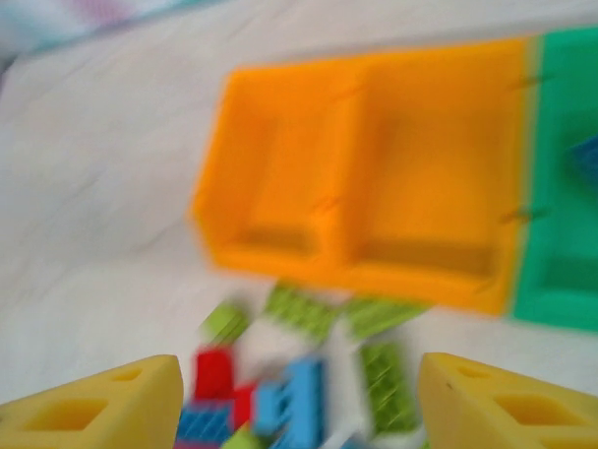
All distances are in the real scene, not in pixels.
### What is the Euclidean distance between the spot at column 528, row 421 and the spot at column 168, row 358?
Going straight from the spot at column 528, row 421 to the spot at column 168, row 358 covers 7.3 cm.

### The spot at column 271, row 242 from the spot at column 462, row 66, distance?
Taking depth into account, the spot at column 271, row 242 and the spot at column 462, row 66 are 21.6 cm apart.

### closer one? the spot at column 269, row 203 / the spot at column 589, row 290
Of the spot at column 269, row 203 and the spot at column 589, row 290, nearest the camera position is the spot at column 589, row 290.

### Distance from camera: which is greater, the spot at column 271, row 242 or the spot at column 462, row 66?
Depth comparison of the spot at column 271, row 242 and the spot at column 462, row 66: the farther is the spot at column 271, row 242.

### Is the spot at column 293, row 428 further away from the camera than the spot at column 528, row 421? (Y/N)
Y

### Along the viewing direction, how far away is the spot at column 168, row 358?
Measured from the camera, the spot at column 168, row 358 is 8.5 cm away.

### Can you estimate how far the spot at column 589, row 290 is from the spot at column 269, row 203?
The spot at column 269, row 203 and the spot at column 589, row 290 are 26.8 cm apart.

